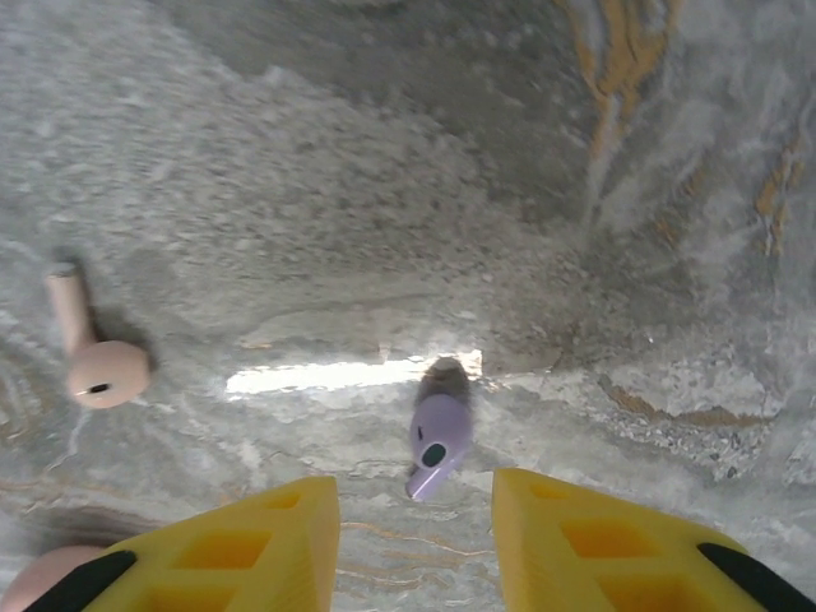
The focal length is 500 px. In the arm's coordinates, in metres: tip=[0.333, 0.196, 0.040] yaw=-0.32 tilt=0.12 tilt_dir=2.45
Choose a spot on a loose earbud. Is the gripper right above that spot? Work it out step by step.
Loose earbud: pixel (436, 443)
Spot straight below the gripper: (423, 437)
Error right in the picture ~ 0.003 m
Error up in the picture ~ -0.001 m
Picture right, in the arm's axes = (cos(yaw), sin(yaw)) = (cos(-0.32), sin(-0.32)) = (0.949, -0.315)
Picture up, in the arm's axes = (-sin(yaw), cos(yaw)) = (0.315, 0.949)
Move = error right * picture right + error up * picture up = 0.003 * (0.949, -0.315) + (-0.001) * (0.315, 0.949) = (0.003, -0.002) m
Goal = tip + move = (0.333, 0.196) + (0.003, -0.002) = (0.336, 0.194) m
Length of the move = sqrt(0.003**2 + (-0.002)**2) = 0.004 m
Lined up (within 0.02 m)? 0.004 < 0.02, so yes
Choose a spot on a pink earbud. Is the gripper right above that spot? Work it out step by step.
Pink earbud: pixel (89, 355)
Spot straight below the gripper: (423, 437)
Error right in the picture ~ -0.072 m
Error up in the picture ~ 0.017 m
Picture right, in the arm's axes = (cos(yaw), sin(yaw)) = (cos(-0.32), sin(-0.32)) = (0.949, -0.315)
Picture up, in the arm's axes = (-sin(yaw), cos(yaw)) = (0.315, 0.949)
Move = error right * picture right + error up * picture up = -0.072 * (0.949, -0.315) + 0.017 * (0.315, 0.949) = (-0.063, 0.039) m
Goal = tip + move = (0.333, 0.196) + (-0.063, 0.039) = (0.270, 0.235) m
Length of the move = sqrt((-0.063)**2 + 0.039**2) = 0.074 m
Lined up (within 0.02 m)? 0.074 >= 0.02, so no
